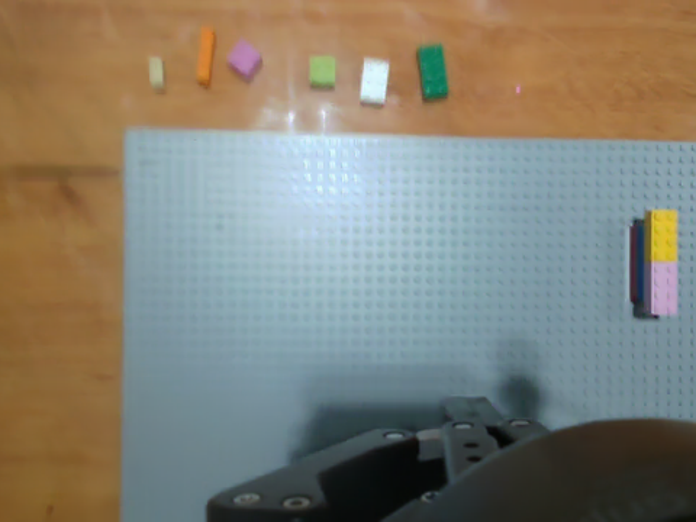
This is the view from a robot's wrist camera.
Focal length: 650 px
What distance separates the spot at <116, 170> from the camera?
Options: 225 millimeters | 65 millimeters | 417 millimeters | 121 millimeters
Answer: 417 millimeters
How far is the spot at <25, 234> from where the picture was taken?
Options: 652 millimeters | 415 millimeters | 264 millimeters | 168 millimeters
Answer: 415 millimeters
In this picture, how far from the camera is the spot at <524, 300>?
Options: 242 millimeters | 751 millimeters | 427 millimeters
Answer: 427 millimeters
